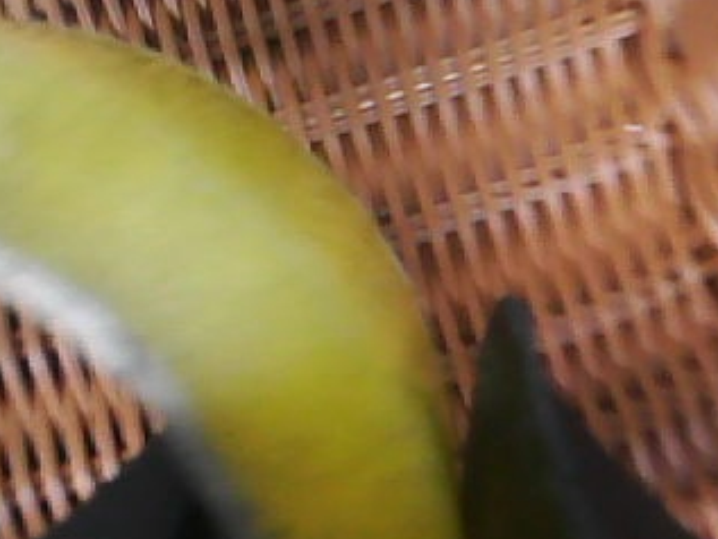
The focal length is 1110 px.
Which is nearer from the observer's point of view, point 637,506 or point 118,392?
point 637,506

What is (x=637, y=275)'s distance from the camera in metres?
0.196

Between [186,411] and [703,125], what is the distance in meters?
0.127

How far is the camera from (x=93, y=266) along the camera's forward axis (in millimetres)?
85

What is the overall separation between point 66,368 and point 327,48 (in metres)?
0.075

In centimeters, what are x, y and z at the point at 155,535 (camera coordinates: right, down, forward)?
(-1.5, 2.0, 8.5)

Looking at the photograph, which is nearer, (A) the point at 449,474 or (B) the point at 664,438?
(A) the point at 449,474

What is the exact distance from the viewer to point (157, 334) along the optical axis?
0.286 feet

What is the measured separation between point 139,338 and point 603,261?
126 millimetres

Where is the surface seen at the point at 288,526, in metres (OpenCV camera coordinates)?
(-0.006, 0.021, 0.092)

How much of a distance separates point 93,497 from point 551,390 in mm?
43

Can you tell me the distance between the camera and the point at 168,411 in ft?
0.292

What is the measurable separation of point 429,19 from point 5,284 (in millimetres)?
132

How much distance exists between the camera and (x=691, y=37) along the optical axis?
0.184 m

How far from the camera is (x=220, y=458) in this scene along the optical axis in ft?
0.297

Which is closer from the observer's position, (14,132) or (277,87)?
(14,132)

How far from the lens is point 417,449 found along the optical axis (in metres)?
0.097

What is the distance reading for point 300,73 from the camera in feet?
0.665

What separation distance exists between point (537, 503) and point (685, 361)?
10.9 centimetres

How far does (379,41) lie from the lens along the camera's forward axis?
202 millimetres

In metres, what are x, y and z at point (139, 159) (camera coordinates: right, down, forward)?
(-0.017, -0.009, 0.087)
